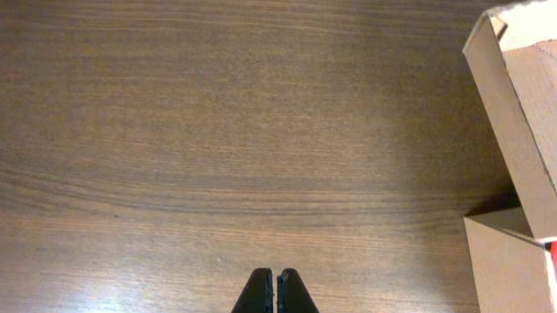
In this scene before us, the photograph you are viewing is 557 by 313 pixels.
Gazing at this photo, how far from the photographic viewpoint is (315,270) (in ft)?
1.03

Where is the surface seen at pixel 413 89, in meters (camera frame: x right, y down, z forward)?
(0.117, -0.058, 0.308)

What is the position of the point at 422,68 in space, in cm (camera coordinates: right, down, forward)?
(12.4, -7.6, 30.8)

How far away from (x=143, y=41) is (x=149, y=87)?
0.04 metres

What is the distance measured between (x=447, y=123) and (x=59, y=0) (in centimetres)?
36.7

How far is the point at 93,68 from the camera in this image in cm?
32.6

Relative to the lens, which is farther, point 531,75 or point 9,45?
point 9,45

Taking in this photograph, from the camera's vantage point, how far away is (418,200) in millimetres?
309

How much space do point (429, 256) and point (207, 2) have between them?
0.30m

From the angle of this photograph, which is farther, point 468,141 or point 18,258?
point 18,258

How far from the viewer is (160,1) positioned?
1.057ft

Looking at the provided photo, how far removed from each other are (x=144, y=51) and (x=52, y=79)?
3.60 inches

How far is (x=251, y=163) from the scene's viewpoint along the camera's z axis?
0.32 m

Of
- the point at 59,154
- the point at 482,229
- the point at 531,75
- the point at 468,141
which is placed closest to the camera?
the point at 531,75

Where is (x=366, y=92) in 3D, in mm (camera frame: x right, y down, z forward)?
(76, -56, 311)

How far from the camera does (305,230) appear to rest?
0.32 m

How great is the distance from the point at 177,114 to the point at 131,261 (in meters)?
0.14

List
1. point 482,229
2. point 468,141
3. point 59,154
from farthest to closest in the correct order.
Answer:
point 59,154 > point 468,141 > point 482,229

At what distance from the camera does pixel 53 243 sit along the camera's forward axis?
32.9 centimetres

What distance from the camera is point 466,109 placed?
1.003 feet

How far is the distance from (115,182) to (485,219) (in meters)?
0.32

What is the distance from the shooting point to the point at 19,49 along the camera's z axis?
33.1 centimetres
